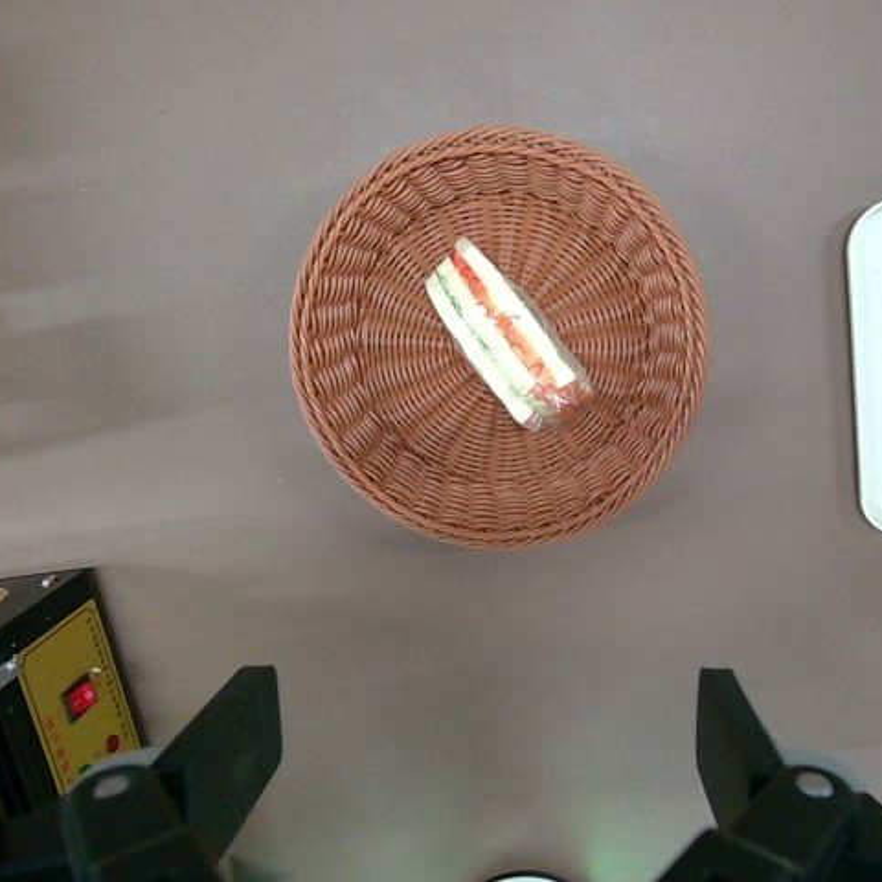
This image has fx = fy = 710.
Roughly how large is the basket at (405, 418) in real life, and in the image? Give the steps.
True size ≈ 28.8 cm
Edge pixels: (351, 190), (648, 486)
Apparent size = sqrt((648 - 351)^2 + (486 - 190)^2) = 419 px
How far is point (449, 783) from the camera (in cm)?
64.6
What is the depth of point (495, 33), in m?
0.498
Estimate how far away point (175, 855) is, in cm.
8.3
